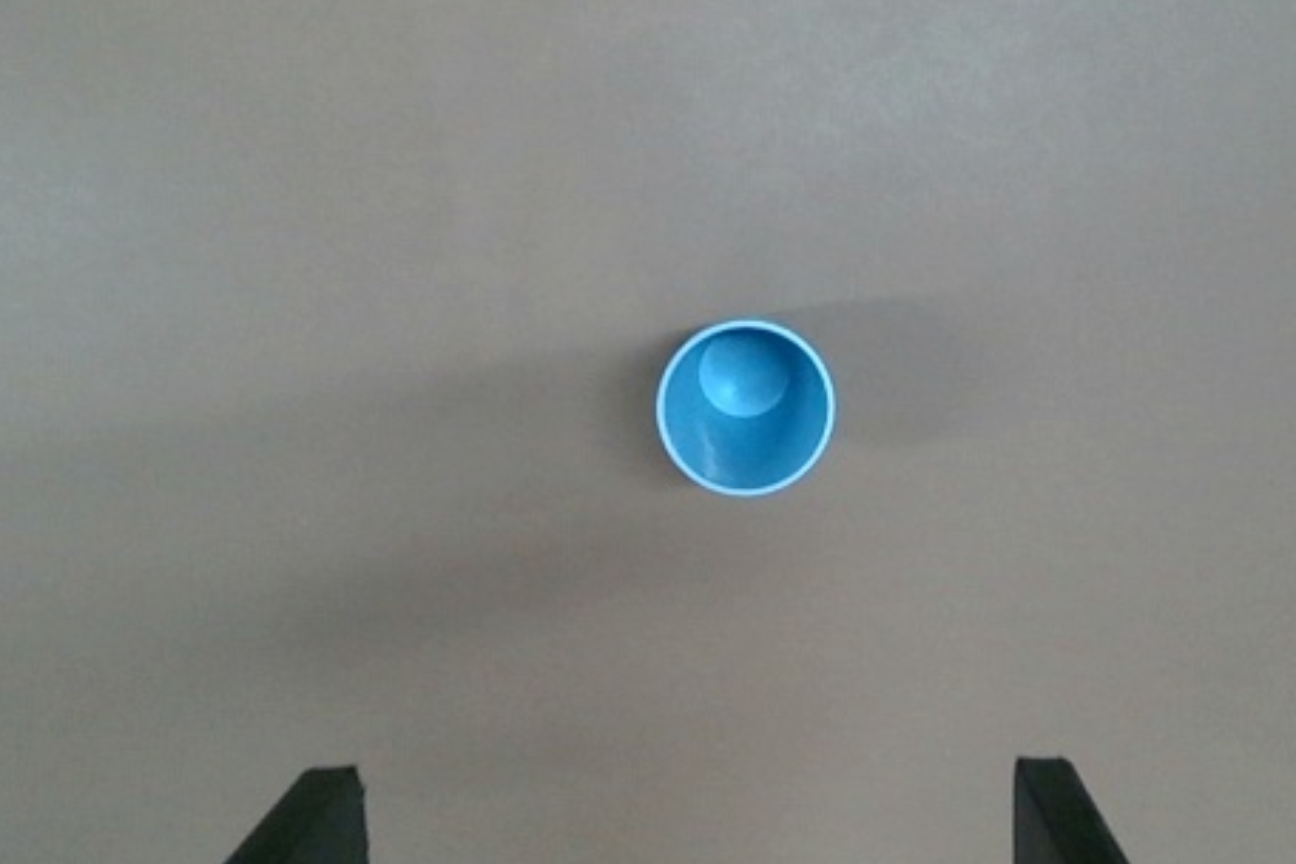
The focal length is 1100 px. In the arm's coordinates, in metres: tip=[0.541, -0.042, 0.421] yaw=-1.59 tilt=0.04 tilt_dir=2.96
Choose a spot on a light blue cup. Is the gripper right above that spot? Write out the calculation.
Light blue cup: pixel (746, 405)
Spot straight below the gripper: (739, 372)
Offset right in the image ~ 0.003 m
Offset up in the image ~ -0.017 m
Image right, in the arm's axes = (cos(yaw), sin(yaw)) = (cos(-1.59), sin(-1.59)) = (-0.019, -1.000)
Image up, in the arm's axes = (-sin(yaw), cos(yaw)) = (1.000, -0.019)
Move = offset right * image right + offset up * image up = 0.003 * (-0.019, -1.000) + (-0.017) * (1.000, -0.019) = (-0.017, -0.003) m
Target = tip + move = (0.541, -0.042) + (-0.017, -0.003) = (0.524, -0.045) m
Length of the move = sqrt((-0.017)**2 + (-0.003)**2) = 0.017 m
Lined up (within 0.02 m)? 0.017 < 0.02, so yes
